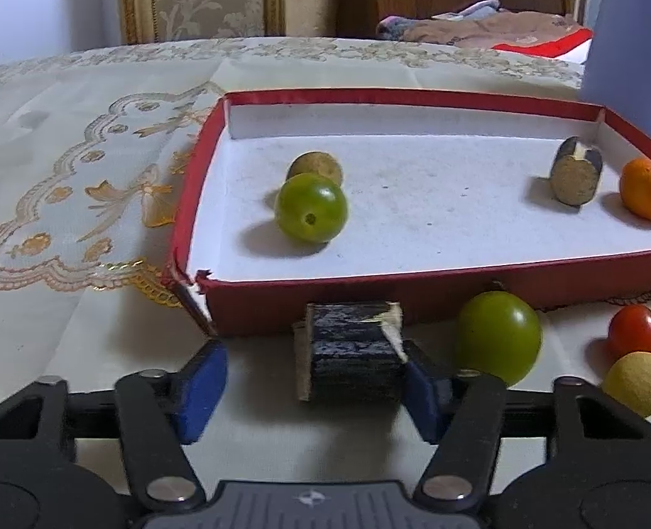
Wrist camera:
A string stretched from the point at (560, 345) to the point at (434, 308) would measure 6.1 centimeters.
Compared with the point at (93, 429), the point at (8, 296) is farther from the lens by 9.8 centimeters.
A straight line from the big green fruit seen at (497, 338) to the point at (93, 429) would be 12.6 centimeters long.
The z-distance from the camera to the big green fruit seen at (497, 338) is 15.2 centimeters.
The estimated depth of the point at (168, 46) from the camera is 56.7 centimeters.
